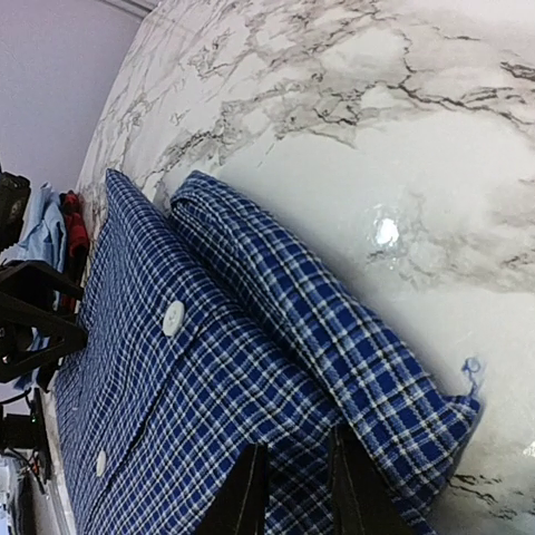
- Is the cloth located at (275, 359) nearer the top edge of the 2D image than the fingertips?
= Yep.
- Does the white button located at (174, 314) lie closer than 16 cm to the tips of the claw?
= Yep.
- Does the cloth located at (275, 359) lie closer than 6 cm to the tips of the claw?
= Yep.
